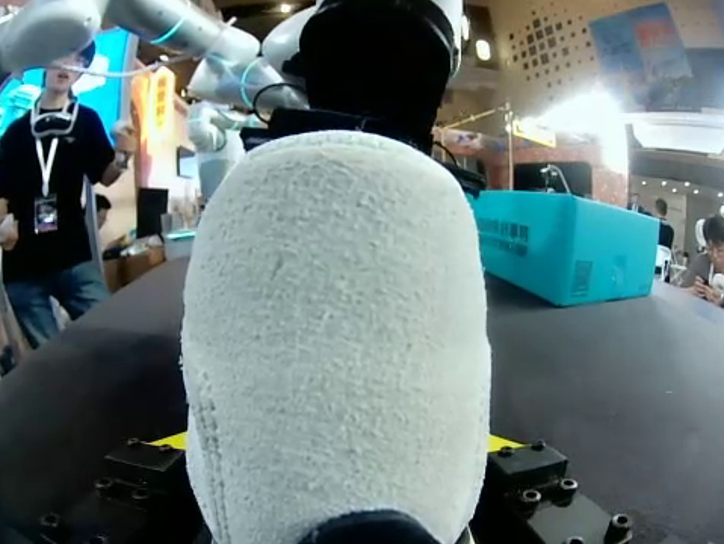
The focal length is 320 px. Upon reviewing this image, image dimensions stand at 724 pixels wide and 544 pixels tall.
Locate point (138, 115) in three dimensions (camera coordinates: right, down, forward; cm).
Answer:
(-310.0, -239.3, 333.4)

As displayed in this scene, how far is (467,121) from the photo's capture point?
5534 millimetres

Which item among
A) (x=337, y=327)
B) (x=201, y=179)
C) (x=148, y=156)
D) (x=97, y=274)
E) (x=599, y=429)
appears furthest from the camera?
(x=148, y=156)

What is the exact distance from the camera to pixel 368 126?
0.510 ft

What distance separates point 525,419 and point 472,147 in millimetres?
6368

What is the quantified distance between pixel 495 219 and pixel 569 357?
0.987 feet

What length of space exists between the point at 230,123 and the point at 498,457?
1553mm

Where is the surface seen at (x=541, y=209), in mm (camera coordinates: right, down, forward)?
(242, -91, 376)

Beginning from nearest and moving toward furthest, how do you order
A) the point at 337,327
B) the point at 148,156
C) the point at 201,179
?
1. the point at 337,327
2. the point at 201,179
3. the point at 148,156

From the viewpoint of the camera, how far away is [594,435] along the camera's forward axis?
0.133 m

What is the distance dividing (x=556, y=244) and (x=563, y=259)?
21 millimetres

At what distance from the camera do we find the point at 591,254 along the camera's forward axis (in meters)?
0.343

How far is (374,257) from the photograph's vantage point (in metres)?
0.054

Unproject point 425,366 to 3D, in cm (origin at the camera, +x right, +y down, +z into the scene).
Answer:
(1.1, 1.6, 5.2)

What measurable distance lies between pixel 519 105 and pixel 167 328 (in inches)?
263.42

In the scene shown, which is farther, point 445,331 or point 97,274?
point 97,274

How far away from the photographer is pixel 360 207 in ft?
0.179

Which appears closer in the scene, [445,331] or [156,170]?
[445,331]

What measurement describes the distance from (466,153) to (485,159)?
1.305 feet

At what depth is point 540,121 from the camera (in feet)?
15.467

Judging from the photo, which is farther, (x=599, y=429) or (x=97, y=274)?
(x=97, y=274)

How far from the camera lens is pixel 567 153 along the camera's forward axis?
438.7 centimetres

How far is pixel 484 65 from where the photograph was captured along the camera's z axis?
16.593 ft
